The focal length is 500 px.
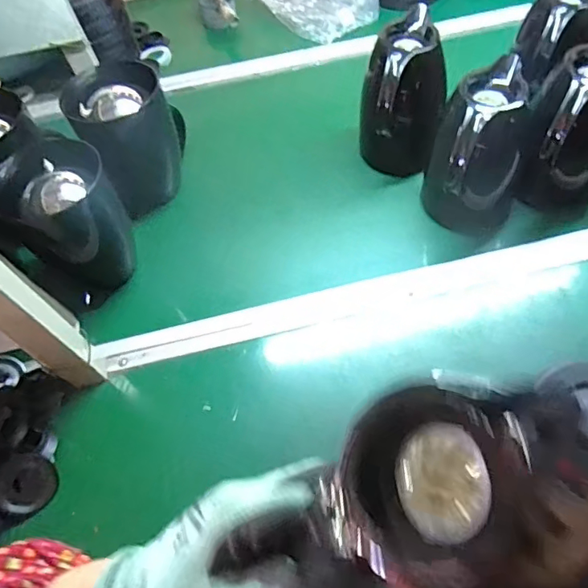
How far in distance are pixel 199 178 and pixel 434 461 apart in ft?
2.17

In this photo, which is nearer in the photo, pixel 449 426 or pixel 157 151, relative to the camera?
pixel 449 426

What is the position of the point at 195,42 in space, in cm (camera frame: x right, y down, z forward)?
(-21.4, -54.7, 106.3)

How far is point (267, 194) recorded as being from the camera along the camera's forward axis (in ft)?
2.60

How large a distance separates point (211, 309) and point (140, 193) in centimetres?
19.8

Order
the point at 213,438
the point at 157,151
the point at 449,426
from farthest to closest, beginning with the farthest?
the point at 157,151 > the point at 213,438 > the point at 449,426

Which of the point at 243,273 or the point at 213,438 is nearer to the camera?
the point at 213,438

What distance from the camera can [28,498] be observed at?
1.857ft

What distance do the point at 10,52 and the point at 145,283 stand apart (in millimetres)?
479

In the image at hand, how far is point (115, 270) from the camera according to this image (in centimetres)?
69.8

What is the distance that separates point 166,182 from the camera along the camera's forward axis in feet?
2.49

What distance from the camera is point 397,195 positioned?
744mm

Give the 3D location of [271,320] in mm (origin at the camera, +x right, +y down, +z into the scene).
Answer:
(-29, 35, 663)

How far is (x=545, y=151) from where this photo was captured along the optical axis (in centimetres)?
58.8

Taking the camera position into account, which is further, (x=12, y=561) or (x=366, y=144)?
(x=366, y=144)

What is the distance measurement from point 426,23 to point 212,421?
0.58 m

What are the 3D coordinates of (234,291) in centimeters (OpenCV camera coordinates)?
(-9.0, -0.4, 75.7)

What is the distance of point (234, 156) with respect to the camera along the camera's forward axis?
833 mm

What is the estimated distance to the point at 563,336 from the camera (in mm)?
601

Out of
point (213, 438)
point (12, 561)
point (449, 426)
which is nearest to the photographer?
point (449, 426)

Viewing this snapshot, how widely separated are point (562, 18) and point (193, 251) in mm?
601

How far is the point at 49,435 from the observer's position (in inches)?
23.72

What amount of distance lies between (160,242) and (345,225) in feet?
0.92
